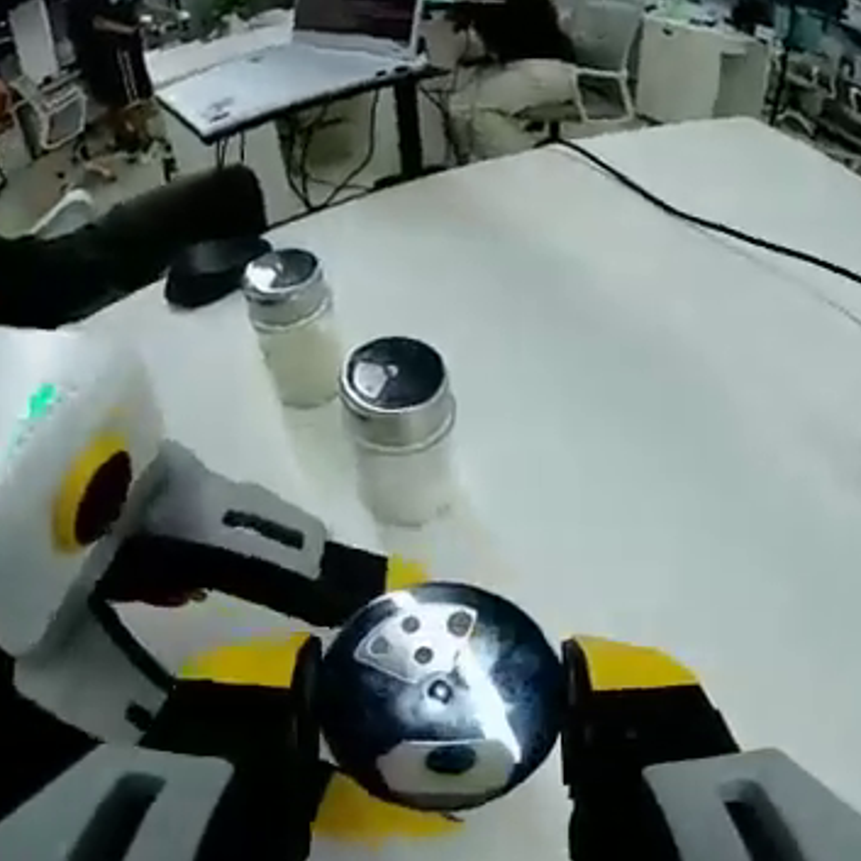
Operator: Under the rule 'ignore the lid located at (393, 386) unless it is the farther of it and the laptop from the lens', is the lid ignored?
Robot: yes
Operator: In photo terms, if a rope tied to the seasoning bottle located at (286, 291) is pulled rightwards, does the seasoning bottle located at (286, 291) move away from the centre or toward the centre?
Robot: toward the centre
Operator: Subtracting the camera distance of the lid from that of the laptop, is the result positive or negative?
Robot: positive
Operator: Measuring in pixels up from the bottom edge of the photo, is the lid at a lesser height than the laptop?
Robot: yes
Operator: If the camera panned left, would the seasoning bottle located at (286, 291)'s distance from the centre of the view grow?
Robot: no
